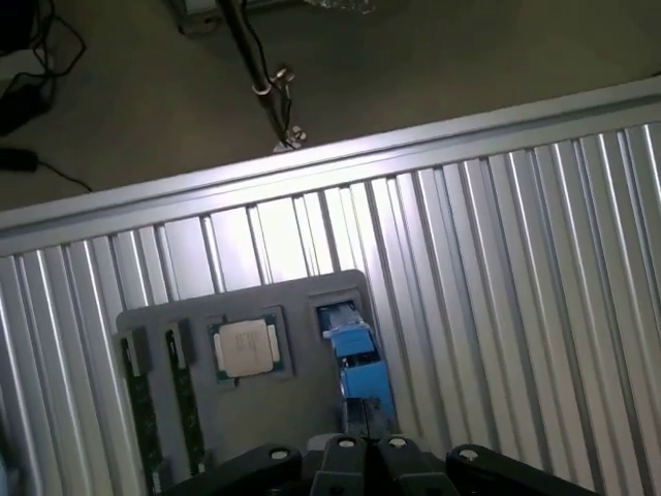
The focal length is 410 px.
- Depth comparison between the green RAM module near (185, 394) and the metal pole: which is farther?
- The metal pole
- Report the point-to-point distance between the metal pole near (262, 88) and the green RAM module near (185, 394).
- Around 0.369 meters
